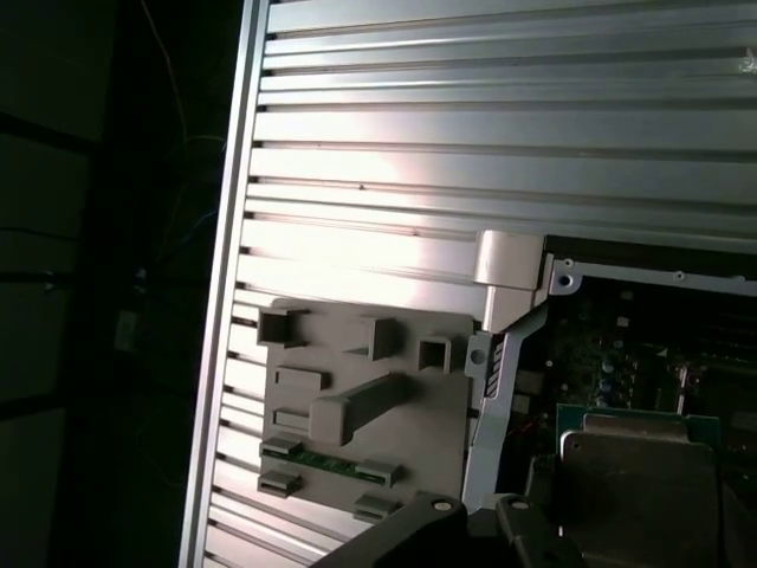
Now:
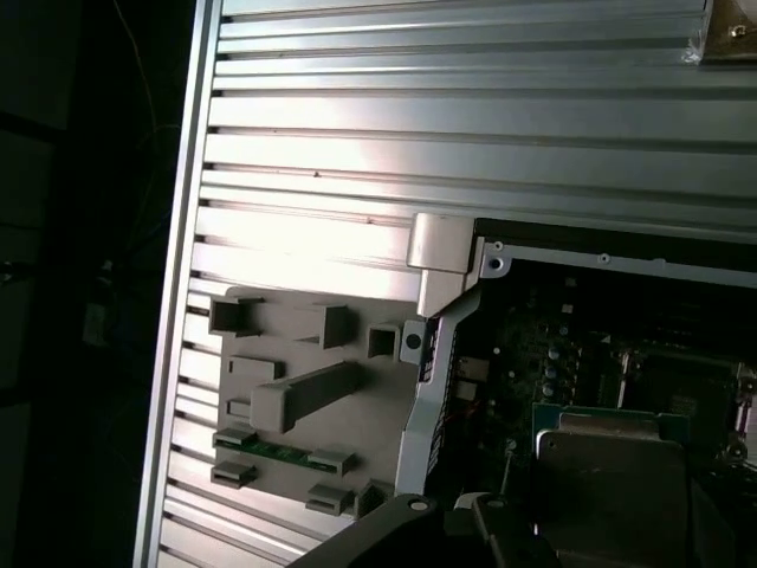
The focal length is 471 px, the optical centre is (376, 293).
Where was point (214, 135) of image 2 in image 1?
[259, 149]
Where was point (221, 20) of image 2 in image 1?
[266, 37]
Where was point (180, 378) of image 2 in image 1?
[225, 387]
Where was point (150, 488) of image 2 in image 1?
[196, 494]
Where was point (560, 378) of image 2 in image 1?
[614, 391]
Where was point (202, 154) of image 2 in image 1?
[247, 168]
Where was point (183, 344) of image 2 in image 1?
[228, 354]
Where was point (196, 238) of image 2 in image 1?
[241, 250]
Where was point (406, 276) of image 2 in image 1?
[451, 287]
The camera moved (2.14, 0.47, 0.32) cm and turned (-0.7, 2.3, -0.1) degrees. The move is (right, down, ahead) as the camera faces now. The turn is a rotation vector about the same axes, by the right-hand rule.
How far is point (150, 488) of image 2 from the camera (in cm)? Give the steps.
Same point in image 1: (196, 494)
Lens distortion: small
With the camera's turn undone = (196, 494) rotated by (0.7, -2.3, 0.1) degrees = (175, 490)
Disparity in x = 175 - 150 = 25 px
Pixels from centre = 175 - 376 = -201 px
Depth = (focal length * move right - pixels from centre * move ahead) / disparity = (471 * 2.14 - (-201) * 0.32) / 25 = (1007.94 - (-64.32)) / 25 = 1072.26 / 25 = 42.9 cm
